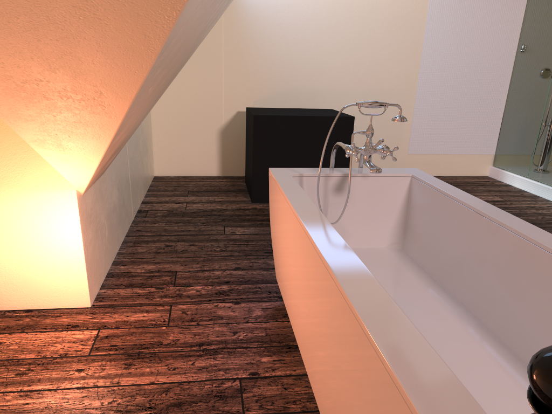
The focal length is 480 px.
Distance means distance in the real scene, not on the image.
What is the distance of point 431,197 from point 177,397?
54.8 inches

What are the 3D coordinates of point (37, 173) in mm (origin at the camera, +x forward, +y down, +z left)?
(2076, -229, 1037)

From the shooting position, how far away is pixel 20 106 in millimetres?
1290

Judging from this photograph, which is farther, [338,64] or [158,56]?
[338,64]

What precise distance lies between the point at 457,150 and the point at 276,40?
7.92 ft

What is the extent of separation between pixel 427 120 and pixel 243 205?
8.25 ft

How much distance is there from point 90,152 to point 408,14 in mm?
4318

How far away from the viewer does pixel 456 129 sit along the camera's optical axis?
5.42 m

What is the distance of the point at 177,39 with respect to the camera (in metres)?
1.19

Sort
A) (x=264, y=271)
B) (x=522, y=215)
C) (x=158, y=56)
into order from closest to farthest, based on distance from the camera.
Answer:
(x=158, y=56), (x=264, y=271), (x=522, y=215)

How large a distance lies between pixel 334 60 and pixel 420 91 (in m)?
1.03

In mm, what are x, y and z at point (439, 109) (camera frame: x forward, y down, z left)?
(5314, -1301, -1820)

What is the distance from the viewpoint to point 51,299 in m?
2.31

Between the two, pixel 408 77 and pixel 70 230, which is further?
pixel 408 77

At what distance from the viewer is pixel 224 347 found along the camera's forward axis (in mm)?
2058

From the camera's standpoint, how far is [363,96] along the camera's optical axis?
5161mm

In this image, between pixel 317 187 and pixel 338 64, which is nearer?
pixel 317 187

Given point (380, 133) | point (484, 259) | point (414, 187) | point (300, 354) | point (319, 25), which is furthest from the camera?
point (380, 133)

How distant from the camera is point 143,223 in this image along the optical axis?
3.60 meters

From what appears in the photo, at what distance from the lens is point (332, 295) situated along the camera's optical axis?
3.99 feet

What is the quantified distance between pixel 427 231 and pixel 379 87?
131 inches

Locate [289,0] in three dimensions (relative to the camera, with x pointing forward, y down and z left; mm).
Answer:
(4768, -2249, -132)

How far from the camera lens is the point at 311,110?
4556 mm
